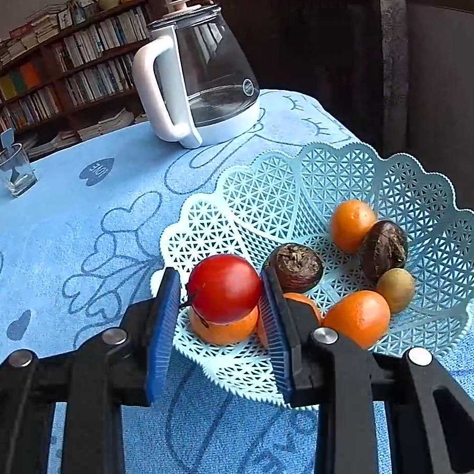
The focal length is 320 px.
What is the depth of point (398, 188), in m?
0.23
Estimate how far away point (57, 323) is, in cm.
24.7
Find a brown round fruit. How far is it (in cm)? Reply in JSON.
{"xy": [298, 268], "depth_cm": 20.8}
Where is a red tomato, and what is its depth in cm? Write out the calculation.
Location: (224, 286)
Opposite edges: (191, 304), (256, 271)
Apparent span = sqrt((256 - 191)^2 + (304 - 271)^2) = 73 px
Actual span ≈ 2.7 cm
Depth = focal length * actual span / apparent span = 320 * 2.7 / 73 = 11.8 cm
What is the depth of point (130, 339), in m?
0.08
